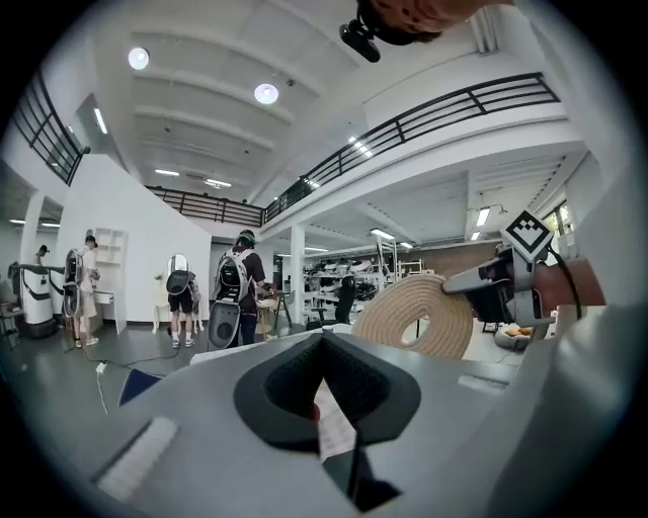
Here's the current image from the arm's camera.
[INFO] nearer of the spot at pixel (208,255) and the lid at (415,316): The lid at (415,316).
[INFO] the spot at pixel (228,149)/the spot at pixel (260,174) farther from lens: The spot at pixel (260,174).
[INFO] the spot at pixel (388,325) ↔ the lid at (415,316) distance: 5 centimeters.
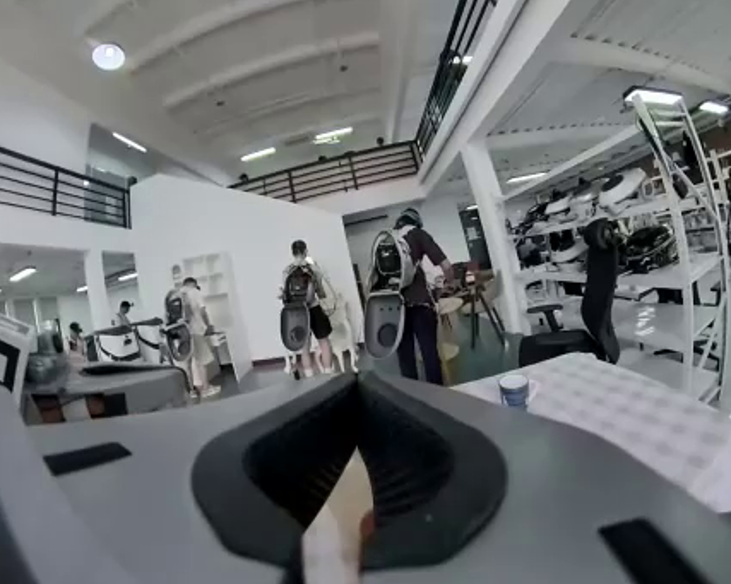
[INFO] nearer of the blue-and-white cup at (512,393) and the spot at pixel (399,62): The blue-and-white cup at (512,393).
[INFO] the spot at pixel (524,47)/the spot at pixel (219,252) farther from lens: The spot at pixel (219,252).
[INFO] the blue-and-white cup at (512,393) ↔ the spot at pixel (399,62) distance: 574 centimeters.
